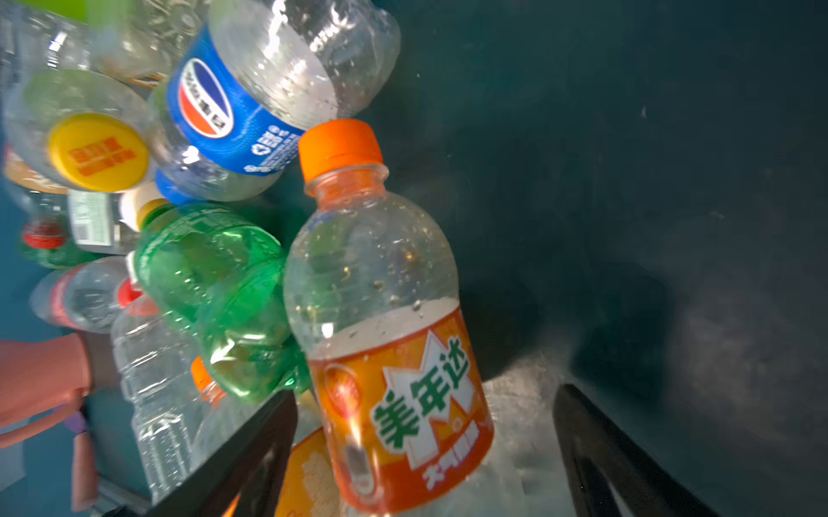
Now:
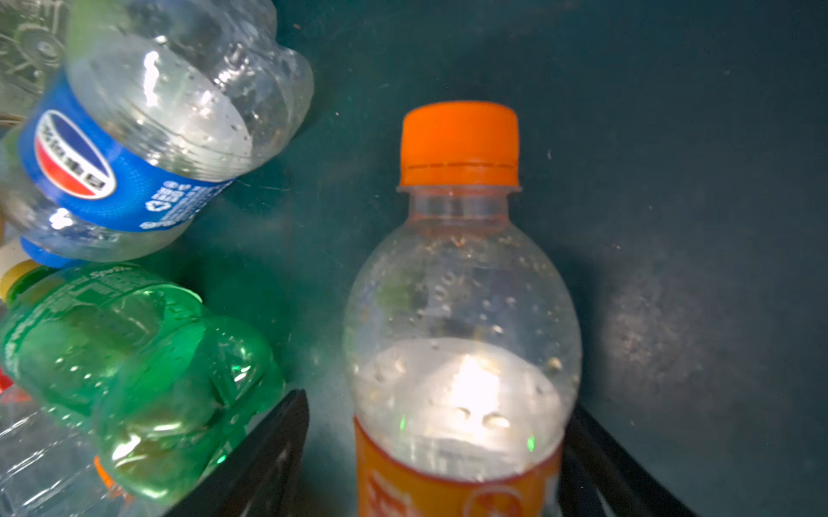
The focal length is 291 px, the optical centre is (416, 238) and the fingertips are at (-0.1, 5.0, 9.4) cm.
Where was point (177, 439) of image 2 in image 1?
[260, 350]
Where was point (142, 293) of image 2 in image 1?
[238, 230]
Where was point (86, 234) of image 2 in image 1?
[206, 170]
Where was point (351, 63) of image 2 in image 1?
[436, 26]
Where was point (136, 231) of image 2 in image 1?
[240, 172]
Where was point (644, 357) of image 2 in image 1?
[742, 344]
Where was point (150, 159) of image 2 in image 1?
[262, 103]
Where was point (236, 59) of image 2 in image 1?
[340, 12]
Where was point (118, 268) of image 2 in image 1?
[221, 209]
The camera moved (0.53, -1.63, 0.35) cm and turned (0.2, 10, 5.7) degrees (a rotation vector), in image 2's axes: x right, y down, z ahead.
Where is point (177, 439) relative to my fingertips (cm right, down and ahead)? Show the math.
Same point in image 1: (260, 350)
Lens distortion: small, but non-square pixels can throw off triangulation
Depth by eye ≈ 11.0 cm
Right of the camera ≈ -9.0 cm
Down from the camera ≈ 7.2 cm
Offset = (right, down, depth) - fingertips = (-9.0, 7.2, 11.0) - (-0.1, 5.0, 9.4) = (-8.9, 2.2, 1.6) cm
Would closing now pinch that exact spot? no
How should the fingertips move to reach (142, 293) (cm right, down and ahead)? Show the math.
Same point in image 1: (238, 230)
Lens distortion: small, but non-square pixels can throw off triangulation
Depth by eye ≈ 13.8 cm
Right of the camera ≈ -13.1 cm
Down from the camera ≈ 2.5 cm
Offset = (right, down, depth) - fingertips = (-13.1, 2.5, 13.8) - (-0.1, 5.0, 9.4) = (-13.0, -2.5, 4.4) cm
Would closing now pinch that exact spot? no
